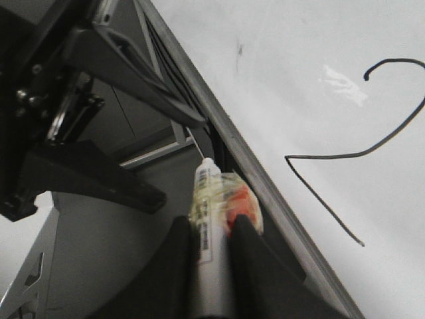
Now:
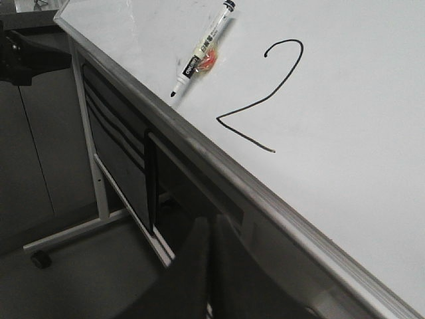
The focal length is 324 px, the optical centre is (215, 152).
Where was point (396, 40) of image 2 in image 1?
out of view
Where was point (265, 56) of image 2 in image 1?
[365, 78]
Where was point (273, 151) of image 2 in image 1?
[362, 244]
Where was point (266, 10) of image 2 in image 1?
out of view
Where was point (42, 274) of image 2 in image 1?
hidden
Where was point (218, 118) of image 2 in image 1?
[288, 158]
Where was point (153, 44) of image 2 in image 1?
[209, 11]
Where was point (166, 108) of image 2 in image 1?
[223, 118]
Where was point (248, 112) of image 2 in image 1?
[330, 166]
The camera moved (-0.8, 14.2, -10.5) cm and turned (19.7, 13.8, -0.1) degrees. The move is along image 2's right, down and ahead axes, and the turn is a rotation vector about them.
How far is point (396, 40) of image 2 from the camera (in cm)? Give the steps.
Match in image 1: out of view, so can't triangulate
Estimated depth ≈ 28.1 cm
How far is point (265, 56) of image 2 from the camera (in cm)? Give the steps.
Match in image 1: (365, 78)
Lens distortion: small
With the camera's turn undone = (365, 78) rotated by (-19.7, -13.8, 0.1) degrees = (276, 193)
Shift in y = 193 − 56 = 137 px
Pixels from centre = 193 − 152 = 41 px
Depth = (focal length × move down − pixels from centre × move ahead) ÷ shift = (324 × 14.2 − 41 × (-10.5)) ÷ 137 = (4600.8 − (-430.5)) ÷ 137 = 5031.3 ÷ 137 = 36.7 cm
